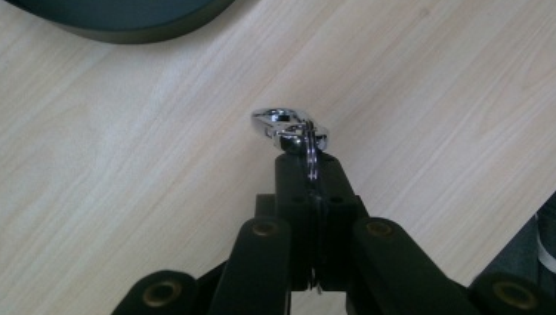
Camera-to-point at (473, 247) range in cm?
21.6 centimeters
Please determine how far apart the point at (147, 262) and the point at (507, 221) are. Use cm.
23.4 centimeters
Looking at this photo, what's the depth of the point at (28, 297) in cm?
17.3 centimeters
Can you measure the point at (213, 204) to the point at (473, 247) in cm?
17.5 centimeters
